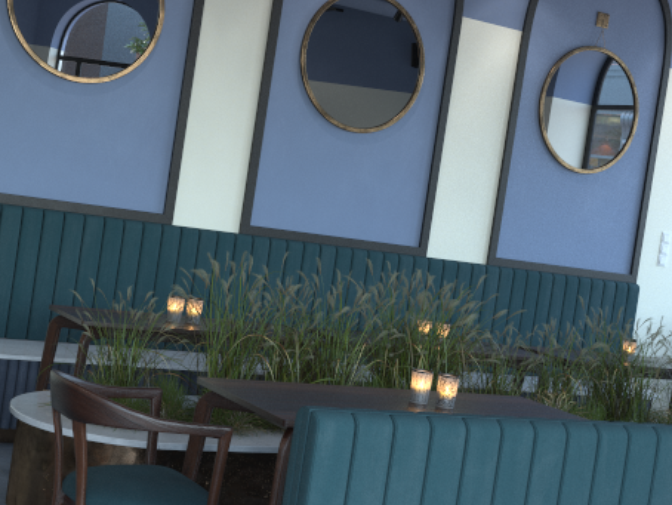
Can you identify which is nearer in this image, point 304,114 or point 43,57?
point 43,57

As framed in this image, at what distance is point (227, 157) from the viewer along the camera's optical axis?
7564 millimetres

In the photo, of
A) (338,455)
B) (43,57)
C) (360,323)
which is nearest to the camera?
(338,455)

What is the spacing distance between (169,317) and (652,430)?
3.06 metres

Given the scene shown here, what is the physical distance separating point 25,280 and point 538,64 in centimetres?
360

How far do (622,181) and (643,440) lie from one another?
18.4ft

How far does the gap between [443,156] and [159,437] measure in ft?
12.6

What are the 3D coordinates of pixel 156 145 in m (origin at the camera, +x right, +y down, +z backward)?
(-1.00, -0.59, -7.35)

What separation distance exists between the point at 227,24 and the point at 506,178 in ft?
7.11

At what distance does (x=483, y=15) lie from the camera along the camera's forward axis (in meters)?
8.30

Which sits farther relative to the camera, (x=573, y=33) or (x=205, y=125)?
(x=573, y=33)

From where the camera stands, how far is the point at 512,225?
859 centimetres

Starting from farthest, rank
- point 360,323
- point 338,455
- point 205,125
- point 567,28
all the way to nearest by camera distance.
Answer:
point 567,28, point 360,323, point 205,125, point 338,455

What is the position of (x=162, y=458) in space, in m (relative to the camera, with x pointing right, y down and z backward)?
(-0.64, 0.76, -4.87)

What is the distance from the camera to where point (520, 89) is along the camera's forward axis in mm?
8468

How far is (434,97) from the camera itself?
8185mm

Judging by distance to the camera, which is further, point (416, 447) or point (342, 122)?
point (342, 122)

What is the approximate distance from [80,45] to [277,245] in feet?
5.24

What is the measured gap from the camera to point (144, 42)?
724 centimetres

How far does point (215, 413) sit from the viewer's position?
5.13 metres

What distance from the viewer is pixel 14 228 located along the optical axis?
6.94m

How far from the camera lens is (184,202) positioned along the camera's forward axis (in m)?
7.47

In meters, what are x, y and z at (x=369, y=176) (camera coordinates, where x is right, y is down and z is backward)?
(0.21, -0.46, -8.03)
